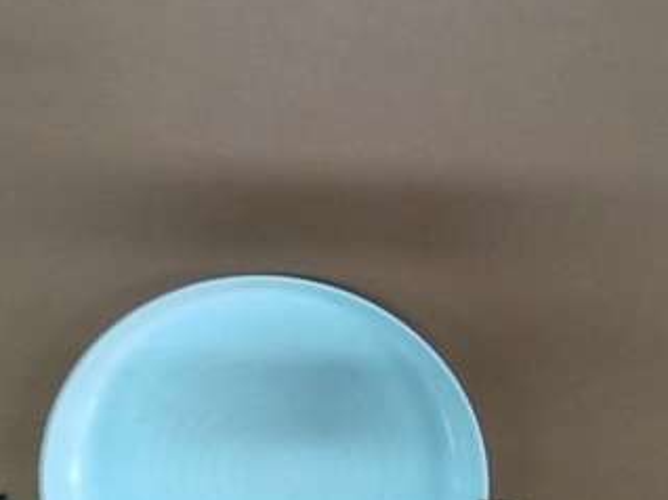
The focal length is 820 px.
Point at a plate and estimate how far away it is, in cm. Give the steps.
Pixel: (265, 461)
Endpoints: (40, 483), (486, 483)
Size in the image = 486 - 40 = 446 px
Actual size ≈ 18.2 cm
Depth = focal length × actual size / size in the image = 820 × 18.2 / 446 = 33.5 cm
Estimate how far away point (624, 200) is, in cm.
32.2
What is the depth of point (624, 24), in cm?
31.1
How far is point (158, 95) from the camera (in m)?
0.321
